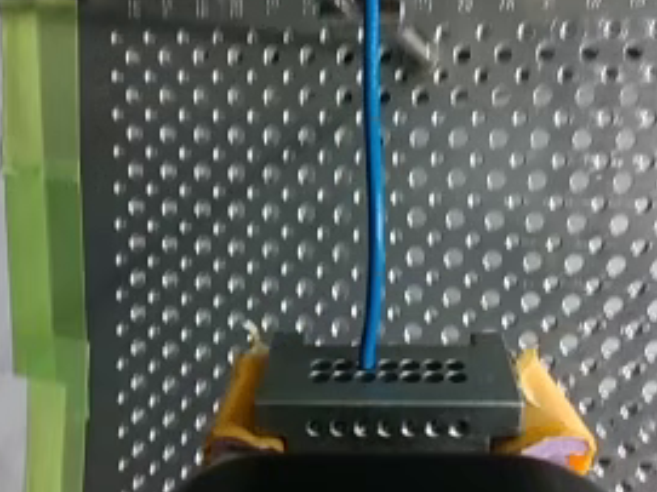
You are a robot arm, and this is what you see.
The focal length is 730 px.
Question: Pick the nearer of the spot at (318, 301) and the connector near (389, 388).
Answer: The connector near (389, 388)

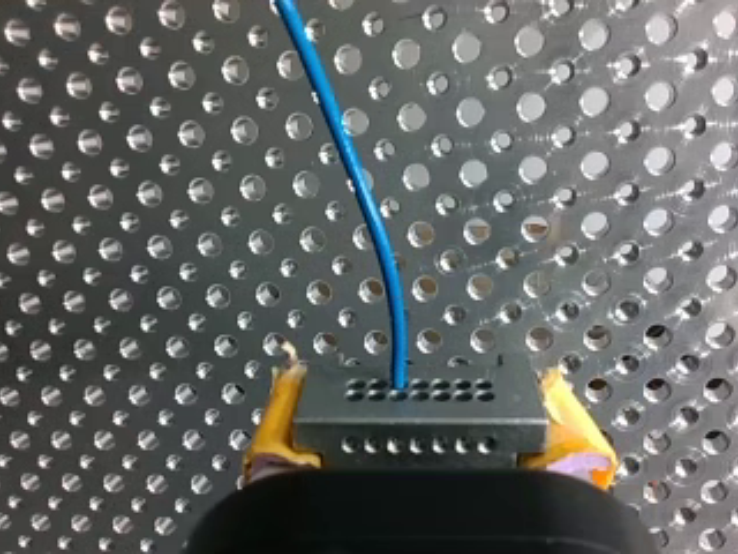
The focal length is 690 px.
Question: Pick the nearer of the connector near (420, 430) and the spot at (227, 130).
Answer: The connector near (420, 430)

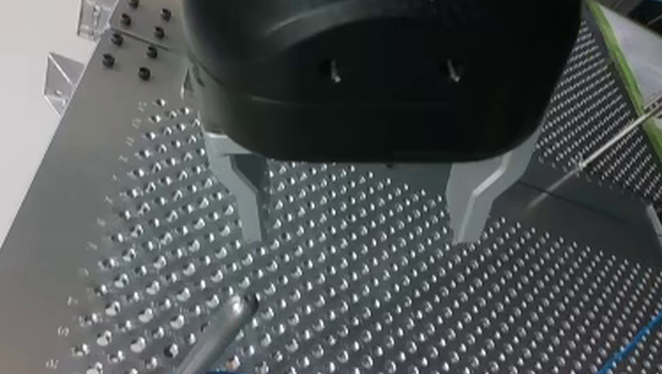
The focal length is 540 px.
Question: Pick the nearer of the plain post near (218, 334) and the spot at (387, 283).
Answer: The plain post near (218, 334)

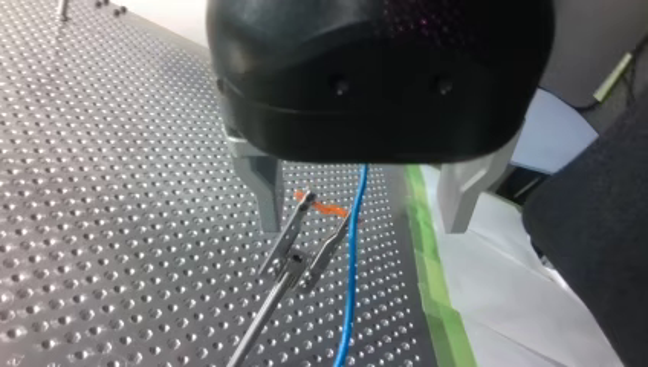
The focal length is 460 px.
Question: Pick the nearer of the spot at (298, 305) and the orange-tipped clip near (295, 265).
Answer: The orange-tipped clip near (295, 265)

